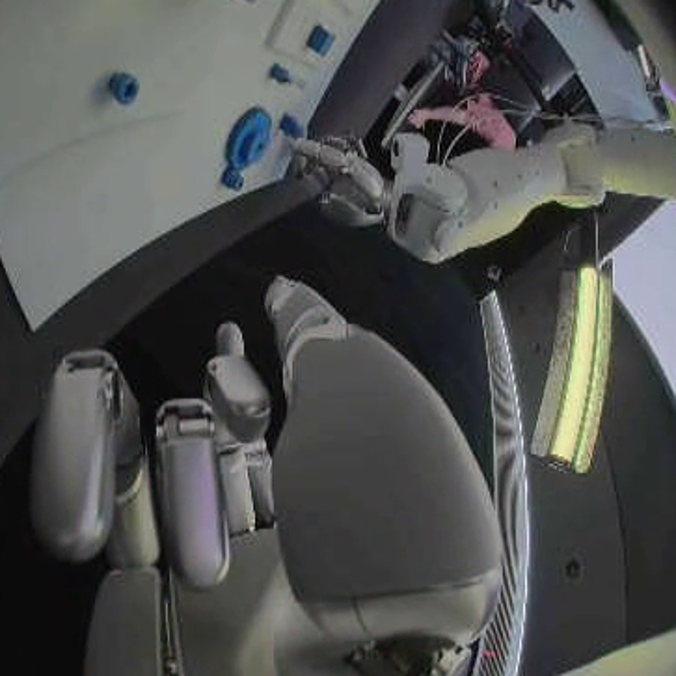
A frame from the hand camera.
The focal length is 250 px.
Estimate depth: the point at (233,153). 22.5 cm
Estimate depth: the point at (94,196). 11.0 cm
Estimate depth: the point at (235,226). 38.7 cm
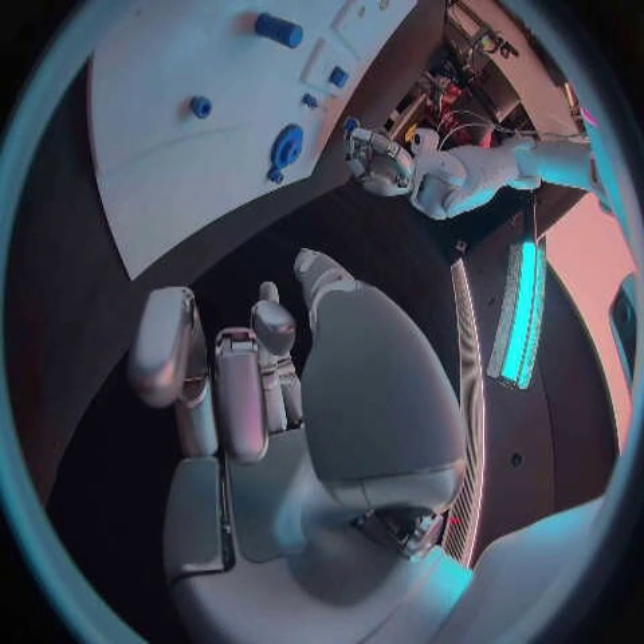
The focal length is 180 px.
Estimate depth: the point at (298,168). 31.6 cm
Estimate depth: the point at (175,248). 18.4 cm
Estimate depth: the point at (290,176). 31.7 cm
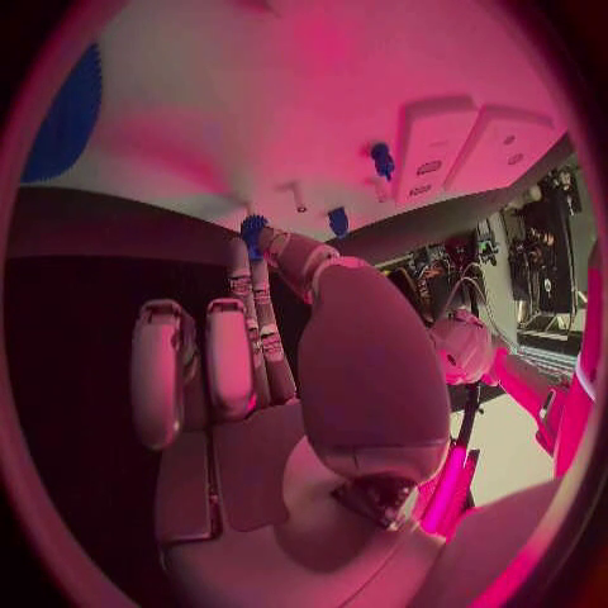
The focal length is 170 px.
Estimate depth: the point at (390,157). 9.4 cm
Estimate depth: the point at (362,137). 8.6 cm
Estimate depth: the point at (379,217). 21.3 cm
